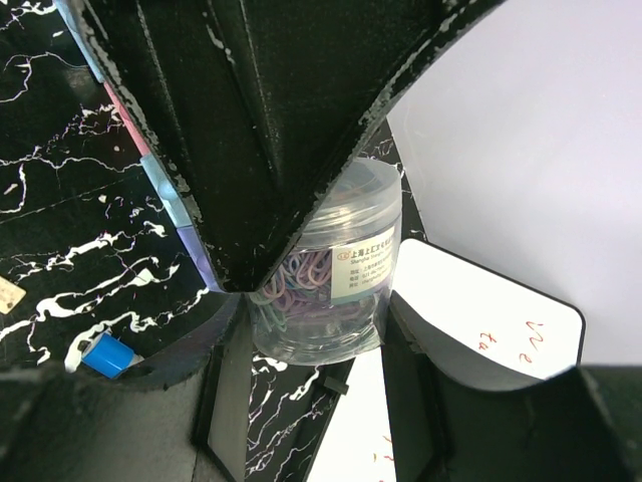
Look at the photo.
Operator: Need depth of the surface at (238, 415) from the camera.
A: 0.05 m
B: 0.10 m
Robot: B: 0.10 m
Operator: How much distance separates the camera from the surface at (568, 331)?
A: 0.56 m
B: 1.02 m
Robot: A: 0.56 m
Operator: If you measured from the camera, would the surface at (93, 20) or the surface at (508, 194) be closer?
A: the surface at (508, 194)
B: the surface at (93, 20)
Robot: B: the surface at (93, 20)
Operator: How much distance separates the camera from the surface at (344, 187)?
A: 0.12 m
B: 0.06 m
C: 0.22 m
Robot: A: 0.12 m
